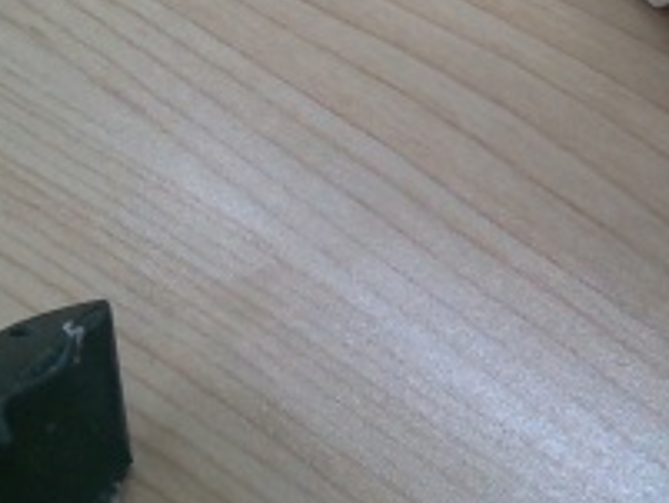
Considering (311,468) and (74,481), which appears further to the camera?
(311,468)

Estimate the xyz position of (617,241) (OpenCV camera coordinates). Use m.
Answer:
(0.044, -0.002, 0.109)

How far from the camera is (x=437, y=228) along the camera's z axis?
0.372 feet

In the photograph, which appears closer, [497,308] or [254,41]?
[497,308]

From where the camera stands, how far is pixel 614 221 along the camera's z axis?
111mm

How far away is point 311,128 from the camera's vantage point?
0.410 feet

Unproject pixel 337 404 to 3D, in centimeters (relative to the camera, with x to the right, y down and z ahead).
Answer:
(0.1, 2.2, 10.2)

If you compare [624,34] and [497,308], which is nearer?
[497,308]

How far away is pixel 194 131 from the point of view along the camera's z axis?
0.13 m

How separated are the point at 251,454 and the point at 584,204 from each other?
0.06m

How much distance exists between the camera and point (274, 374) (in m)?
0.10

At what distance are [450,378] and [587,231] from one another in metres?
0.03

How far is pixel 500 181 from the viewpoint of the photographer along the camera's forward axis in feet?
0.38

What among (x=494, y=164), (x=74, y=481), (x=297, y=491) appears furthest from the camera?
(x=494, y=164)

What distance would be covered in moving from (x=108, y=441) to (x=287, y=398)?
0.03 metres

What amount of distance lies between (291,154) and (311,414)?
0.146 ft

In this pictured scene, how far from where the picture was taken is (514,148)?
0.12m

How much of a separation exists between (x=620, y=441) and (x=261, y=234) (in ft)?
0.20

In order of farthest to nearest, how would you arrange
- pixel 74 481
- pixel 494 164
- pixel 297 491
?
1. pixel 494 164
2. pixel 297 491
3. pixel 74 481

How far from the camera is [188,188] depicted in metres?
0.12

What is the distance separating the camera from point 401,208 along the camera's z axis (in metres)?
0.12

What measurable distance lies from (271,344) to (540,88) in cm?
6.4

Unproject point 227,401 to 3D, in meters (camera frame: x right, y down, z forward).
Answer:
(-0.015, 0.021, 0.104)
